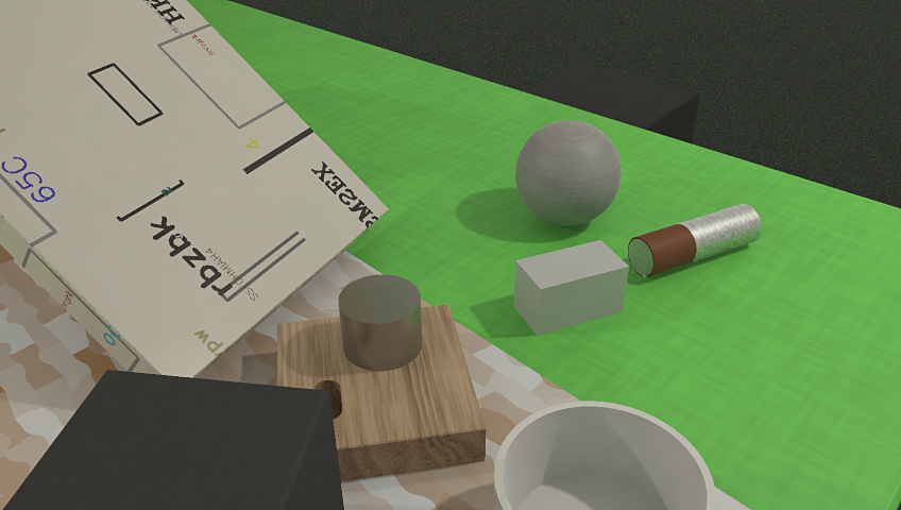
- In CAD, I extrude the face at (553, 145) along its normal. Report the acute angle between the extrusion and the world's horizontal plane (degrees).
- 54°
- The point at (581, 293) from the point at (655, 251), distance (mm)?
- 52 mm
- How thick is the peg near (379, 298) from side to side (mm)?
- 32 mm
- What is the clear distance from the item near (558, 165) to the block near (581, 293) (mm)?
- 36 mm
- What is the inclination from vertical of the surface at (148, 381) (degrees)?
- 90°
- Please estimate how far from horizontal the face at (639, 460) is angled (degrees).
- 82°
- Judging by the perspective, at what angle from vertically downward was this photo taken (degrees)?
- 56°
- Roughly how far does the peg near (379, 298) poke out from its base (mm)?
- 24 mm
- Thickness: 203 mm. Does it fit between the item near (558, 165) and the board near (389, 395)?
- Nope
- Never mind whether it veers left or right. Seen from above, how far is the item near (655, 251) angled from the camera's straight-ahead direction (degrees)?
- 63°
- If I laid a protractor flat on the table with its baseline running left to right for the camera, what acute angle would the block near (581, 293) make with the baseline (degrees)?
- 22°
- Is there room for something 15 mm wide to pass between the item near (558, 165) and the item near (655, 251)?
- Yep
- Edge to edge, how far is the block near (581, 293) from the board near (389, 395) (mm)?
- 37 mm
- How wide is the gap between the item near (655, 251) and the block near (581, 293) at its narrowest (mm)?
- 24 mm
